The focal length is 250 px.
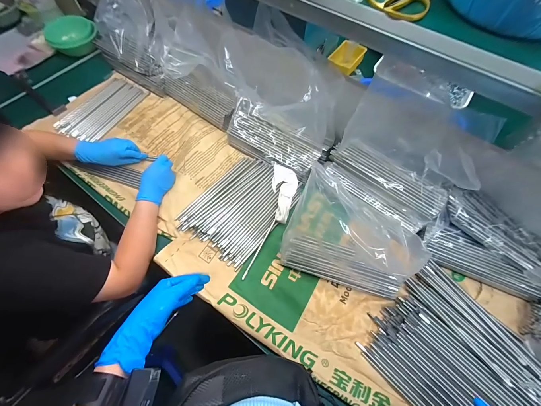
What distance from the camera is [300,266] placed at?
2.042ft

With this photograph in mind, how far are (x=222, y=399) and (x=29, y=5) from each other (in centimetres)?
162.9

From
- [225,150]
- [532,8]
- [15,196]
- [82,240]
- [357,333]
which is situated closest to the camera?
[532,8]

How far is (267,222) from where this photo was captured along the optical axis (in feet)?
2.178

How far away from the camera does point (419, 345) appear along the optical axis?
0.540 metres

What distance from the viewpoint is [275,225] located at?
0.674 m

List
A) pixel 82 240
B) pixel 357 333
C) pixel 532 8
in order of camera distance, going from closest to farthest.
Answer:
pixel 532 8, pixel 357 333, pixel 82 240

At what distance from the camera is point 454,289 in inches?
23.15

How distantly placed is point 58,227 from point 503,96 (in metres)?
1.003

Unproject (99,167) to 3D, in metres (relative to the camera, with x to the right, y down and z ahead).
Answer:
(-0.536, -0.110, 0.773)

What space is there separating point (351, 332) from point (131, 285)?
1.736ft

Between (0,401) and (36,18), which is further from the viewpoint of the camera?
(36,18)

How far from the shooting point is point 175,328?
4.039 feet

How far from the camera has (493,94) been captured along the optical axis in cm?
49.5

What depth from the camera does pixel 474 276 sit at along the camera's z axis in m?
0.615

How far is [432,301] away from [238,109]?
733mm

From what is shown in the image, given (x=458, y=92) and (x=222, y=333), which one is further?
(x=222, y=333)

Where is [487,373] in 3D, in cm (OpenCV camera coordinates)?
(44.2, 34.9, 50.4)

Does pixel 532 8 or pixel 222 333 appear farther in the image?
pixel 222 333

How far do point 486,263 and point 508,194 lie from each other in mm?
172

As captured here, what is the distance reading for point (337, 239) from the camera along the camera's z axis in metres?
0.662

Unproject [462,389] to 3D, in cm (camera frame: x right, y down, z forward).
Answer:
(38.8, 37.7, 50.0)

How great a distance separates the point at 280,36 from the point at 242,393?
737 mm
